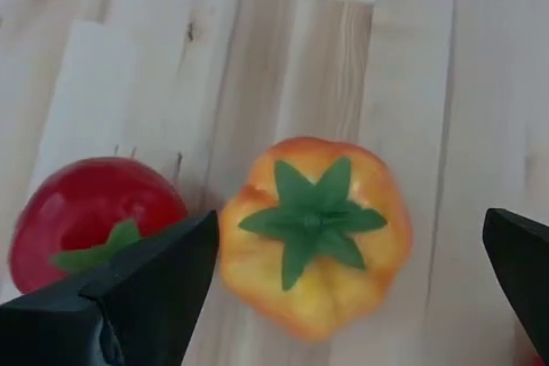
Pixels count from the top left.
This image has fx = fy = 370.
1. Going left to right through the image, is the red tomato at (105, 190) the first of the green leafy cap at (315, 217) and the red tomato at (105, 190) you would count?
Yes.
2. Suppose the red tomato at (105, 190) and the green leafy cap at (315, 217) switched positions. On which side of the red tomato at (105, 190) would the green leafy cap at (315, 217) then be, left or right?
Left.
